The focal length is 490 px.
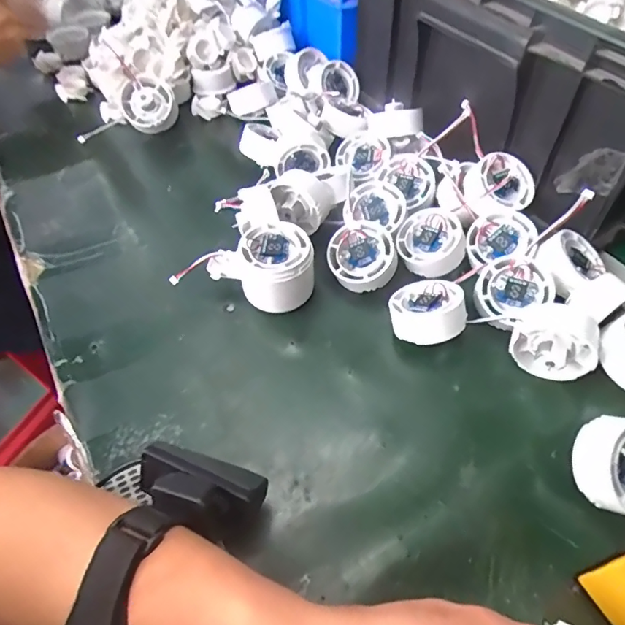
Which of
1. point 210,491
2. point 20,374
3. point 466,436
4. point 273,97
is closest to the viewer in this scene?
point 210,491

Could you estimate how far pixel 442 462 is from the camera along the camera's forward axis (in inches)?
12.43

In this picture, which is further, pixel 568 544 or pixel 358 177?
pixel 358 177

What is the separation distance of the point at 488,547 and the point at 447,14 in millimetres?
409

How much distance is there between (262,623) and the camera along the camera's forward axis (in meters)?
0.20

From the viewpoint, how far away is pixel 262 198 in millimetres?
405

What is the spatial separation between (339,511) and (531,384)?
176 millimetres

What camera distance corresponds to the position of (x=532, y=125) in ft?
1.36

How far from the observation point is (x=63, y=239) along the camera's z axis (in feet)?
1.59

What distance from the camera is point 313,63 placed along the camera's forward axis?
0.57 m

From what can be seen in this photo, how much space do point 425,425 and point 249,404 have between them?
0.12 metres

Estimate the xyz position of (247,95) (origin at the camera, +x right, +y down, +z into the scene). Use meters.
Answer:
(-0.075, -0.251, 0.564)

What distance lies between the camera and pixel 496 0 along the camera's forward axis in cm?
37.8

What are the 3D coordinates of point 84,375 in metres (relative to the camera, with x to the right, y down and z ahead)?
(-0.170, 0.047, 0.364)

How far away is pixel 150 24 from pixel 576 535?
0.66 meters

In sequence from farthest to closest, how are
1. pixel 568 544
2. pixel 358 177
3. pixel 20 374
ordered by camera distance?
pixel 20 374 → pixel 358 177 → pixel 568 544

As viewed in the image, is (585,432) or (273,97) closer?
(585,432)

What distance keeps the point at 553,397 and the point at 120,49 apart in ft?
1.91

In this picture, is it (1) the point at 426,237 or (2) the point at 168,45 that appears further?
(2) the point at 168,45

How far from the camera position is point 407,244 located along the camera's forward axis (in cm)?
41.6

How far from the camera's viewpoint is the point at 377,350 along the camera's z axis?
37.2cm

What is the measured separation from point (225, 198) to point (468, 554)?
14.53 inches

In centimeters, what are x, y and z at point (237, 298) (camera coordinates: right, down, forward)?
(-6.2, -1.2, 40.4)
